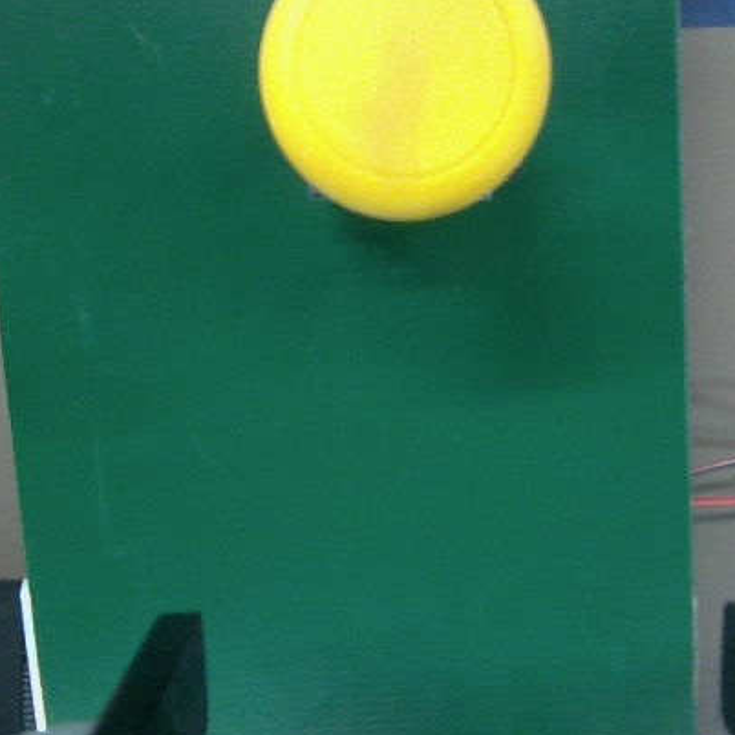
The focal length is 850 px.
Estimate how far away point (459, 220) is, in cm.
18.2
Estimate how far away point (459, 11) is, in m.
0.132
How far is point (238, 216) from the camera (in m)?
0.180
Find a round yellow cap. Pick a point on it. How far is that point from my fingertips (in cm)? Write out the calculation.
Where the fingertips would meet: at (457, 626), depth: about 16.0 cm
Round yellow cap: at (404, 55), depth: about 13.2 cm
Forward = object depth - fingertip depth = 13.2 - 16.0 = -2.8 cm
Right of the fingertips: about -1.0 cm
Down from the fingertips: about -9.9 cm
Straight-line distance = sqrt(forward^2 + right^2 + down^2) = sqrt((-2.8)^2 + (-1.0)^2 + (-9.9)^2) = 10.3 cm
